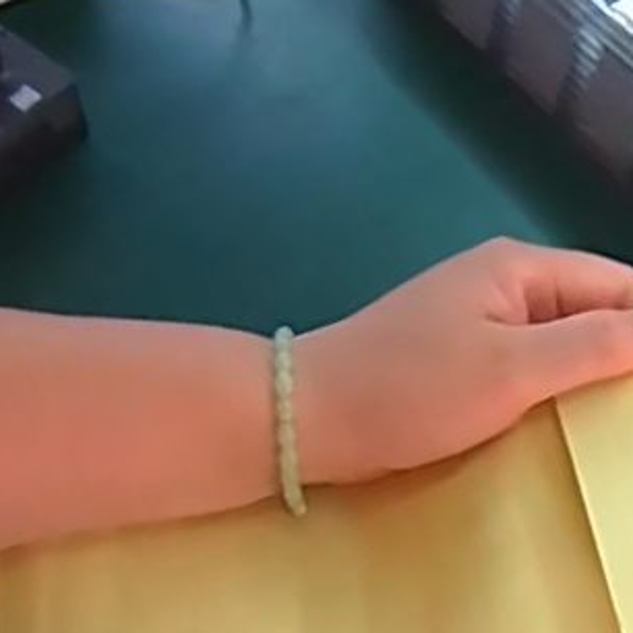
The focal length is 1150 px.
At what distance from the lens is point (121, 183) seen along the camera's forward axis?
1.562 ft

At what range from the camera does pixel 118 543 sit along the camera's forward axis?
0.385 metres

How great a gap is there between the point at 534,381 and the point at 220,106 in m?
0.212

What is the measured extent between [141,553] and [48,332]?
79mm

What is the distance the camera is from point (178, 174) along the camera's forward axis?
48.3 cm

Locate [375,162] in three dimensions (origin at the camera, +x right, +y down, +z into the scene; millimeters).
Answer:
(26, -68, 501)

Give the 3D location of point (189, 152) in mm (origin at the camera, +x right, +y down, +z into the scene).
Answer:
(-54, -70, 485)

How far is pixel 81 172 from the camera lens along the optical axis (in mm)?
468

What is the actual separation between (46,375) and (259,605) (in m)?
0.099

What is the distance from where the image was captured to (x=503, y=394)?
347mm

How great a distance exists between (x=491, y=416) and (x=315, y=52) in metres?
0.219

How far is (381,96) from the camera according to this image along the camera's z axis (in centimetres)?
50.6

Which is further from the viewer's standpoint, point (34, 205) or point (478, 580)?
point (34, 205)

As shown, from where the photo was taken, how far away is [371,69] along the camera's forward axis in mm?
504

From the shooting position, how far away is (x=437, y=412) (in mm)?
352

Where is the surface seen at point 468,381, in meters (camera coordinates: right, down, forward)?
(0.046, 0.019, 0.347)

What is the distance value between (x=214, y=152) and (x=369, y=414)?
0.176 metres

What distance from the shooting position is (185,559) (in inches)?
15.18
